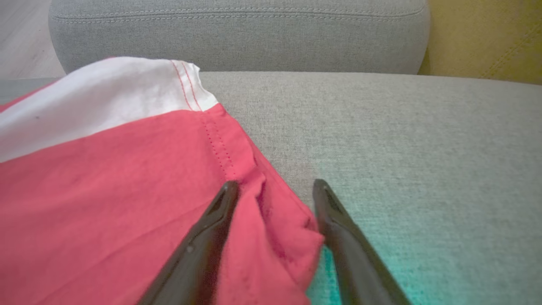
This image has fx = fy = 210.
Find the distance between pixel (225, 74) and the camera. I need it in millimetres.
161 mm
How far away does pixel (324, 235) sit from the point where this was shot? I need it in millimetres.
83 mm
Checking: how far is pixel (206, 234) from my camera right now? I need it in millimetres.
75 mm
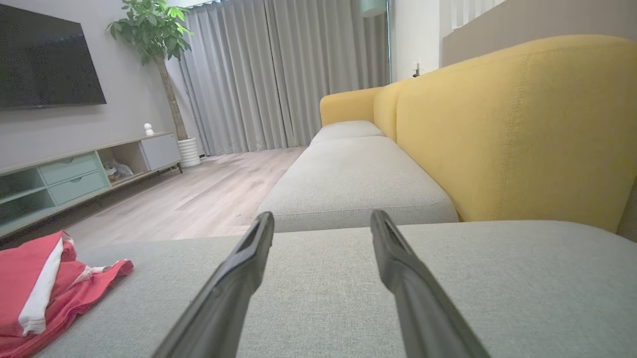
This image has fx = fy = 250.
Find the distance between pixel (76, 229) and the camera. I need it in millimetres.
1685 mm
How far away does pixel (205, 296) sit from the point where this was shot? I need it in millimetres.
68 mm
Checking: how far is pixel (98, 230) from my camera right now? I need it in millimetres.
1629 mm
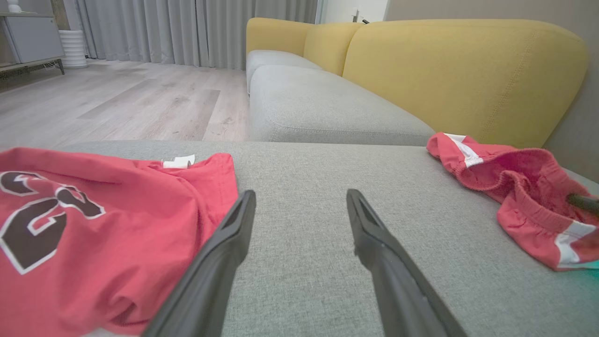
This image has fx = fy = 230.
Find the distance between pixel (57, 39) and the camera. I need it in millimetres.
1888 mm
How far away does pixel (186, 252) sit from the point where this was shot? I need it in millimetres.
154 mm
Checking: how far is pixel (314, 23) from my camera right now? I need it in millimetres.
3192 mm
